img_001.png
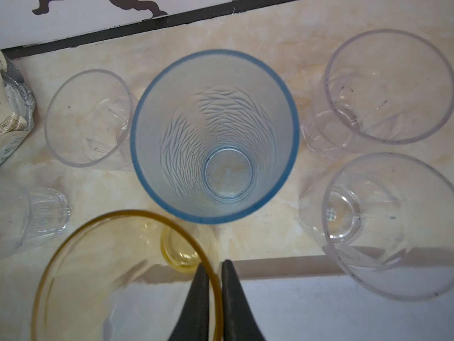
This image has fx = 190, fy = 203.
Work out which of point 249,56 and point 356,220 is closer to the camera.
point 249,56
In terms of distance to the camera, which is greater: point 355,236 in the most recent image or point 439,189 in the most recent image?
point 355,236 in the most recent image
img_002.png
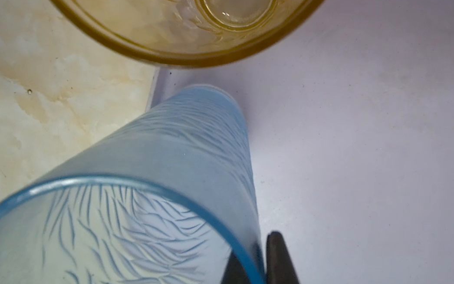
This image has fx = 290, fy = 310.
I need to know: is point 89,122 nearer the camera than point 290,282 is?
No
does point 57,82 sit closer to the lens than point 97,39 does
No
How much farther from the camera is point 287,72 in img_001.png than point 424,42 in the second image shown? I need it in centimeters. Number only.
6.3
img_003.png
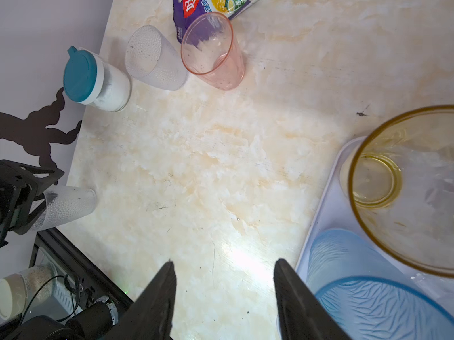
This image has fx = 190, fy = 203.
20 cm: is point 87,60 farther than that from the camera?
Yes
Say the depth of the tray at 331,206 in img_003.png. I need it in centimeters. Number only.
24.3
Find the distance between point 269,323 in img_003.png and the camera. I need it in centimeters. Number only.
27.4
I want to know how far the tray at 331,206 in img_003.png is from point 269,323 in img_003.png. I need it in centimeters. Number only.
17.4
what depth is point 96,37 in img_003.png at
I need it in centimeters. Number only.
46.8
